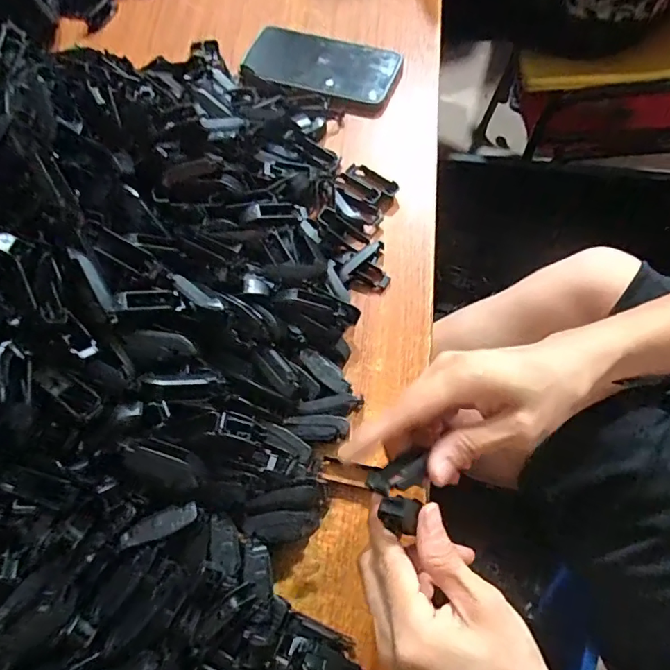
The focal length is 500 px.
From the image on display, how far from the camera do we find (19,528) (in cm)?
30.9

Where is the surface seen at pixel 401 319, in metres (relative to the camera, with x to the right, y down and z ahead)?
(0.056, -0.013, 0.414)

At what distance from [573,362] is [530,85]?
0.680 m

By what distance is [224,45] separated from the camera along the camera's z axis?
57.5cm

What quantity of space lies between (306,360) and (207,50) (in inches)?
15.59

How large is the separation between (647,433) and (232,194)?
13.82 inches

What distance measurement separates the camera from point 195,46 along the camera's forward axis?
581mm

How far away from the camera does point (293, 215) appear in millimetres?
422

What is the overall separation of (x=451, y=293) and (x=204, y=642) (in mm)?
730

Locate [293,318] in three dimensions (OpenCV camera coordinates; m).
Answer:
(-0.032, -0.013, 0.393)

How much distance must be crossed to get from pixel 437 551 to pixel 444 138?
1182mm

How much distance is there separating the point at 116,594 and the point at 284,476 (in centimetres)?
11.9

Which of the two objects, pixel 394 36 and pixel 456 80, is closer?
pixel 394 36

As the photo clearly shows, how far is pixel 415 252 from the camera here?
0.442 m

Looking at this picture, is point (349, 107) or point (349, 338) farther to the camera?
point (349, 107)

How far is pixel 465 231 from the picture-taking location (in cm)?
90.8

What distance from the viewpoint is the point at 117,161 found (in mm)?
363

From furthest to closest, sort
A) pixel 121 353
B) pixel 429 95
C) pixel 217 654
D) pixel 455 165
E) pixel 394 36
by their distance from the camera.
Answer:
pixel 455 165 → pixel 394 36 → pixel 429 95 → pixel 121 353 → pixel 217 654

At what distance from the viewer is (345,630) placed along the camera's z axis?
1.045 feet

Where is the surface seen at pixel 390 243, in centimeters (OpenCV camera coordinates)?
(5.0, -8.2, 44.7)

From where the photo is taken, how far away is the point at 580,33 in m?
0.769

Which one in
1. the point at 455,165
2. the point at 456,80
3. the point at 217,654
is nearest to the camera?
the point at 217,654

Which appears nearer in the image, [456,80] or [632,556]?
[632,556]
